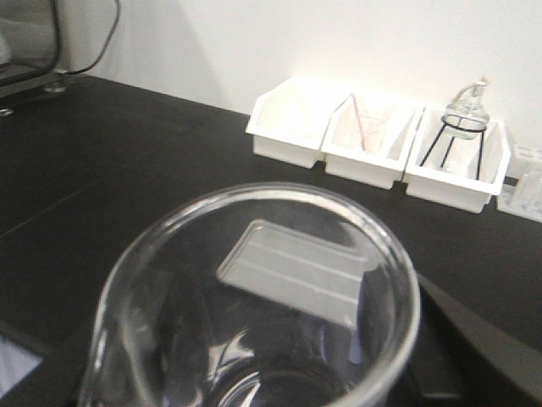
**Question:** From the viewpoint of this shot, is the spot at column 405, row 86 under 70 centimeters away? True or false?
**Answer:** False.

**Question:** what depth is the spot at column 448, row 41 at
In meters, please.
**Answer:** Approx. 0.840 meters.

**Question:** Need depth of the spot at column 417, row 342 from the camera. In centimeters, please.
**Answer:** Approx. 9.1 centimeters.

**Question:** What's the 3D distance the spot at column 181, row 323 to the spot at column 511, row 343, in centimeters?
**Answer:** Approx. 7.5 centimeters.

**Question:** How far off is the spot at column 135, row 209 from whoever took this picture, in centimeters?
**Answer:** Approx. 66.7 centimeters.

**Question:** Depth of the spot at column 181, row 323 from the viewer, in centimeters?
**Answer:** Approx. 10.9 centimeters.

